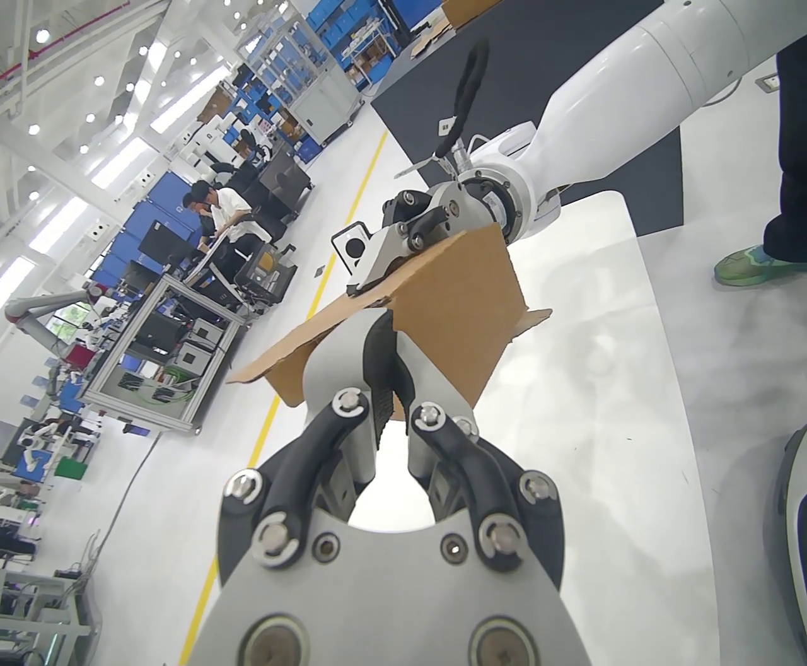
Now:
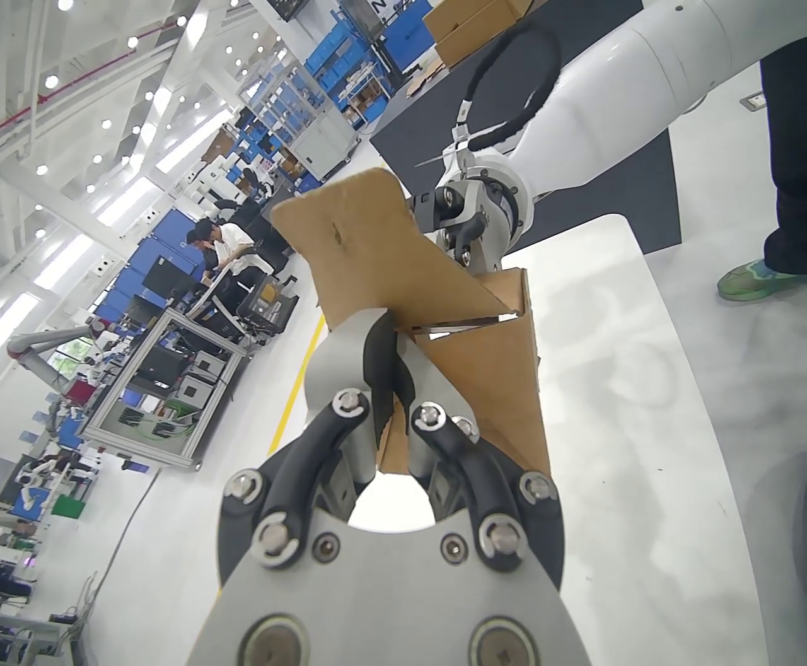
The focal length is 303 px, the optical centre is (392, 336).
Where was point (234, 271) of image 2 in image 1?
[232, 238]
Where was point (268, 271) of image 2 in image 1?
[266, 239]
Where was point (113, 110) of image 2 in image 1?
[106, 66]
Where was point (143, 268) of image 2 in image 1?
[139, 233]
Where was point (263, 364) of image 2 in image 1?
[261, 333]
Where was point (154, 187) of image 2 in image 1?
[149, 148]
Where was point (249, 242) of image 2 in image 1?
[247, 208]
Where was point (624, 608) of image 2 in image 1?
[586, 563]
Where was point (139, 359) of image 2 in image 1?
[137, 325]
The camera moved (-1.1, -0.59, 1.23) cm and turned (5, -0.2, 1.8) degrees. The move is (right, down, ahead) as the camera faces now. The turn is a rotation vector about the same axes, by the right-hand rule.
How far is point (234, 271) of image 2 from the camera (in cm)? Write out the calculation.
Same point in image 1: (232, 238)
Lens distortion: small
With the camera's turn undone = (232, 238) rotated by (-5, 0.2, -1.8) degrees = (235, 271)
Disparity in x = 235 - 234 = 1 px, too small to triangulate
Estimated depth ≈ 291.9 cm
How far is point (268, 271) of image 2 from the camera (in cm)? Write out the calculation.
Same point in image 1: (266, 239)
Lens distortion: small
With the camera's turn undone = (266, 239) rotated by (-5, 0.2, -1.8) degrees = (268, 271)
Disparity in x = 268 - 268 = 0 px, too small to triangulate
Estimated depth ≈ 315.9 cm
